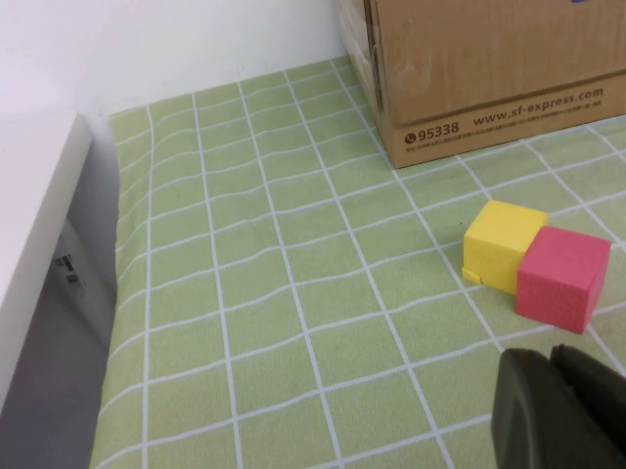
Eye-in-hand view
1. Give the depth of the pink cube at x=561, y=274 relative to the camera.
303 millimeters
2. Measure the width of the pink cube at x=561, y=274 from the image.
43 millimeters
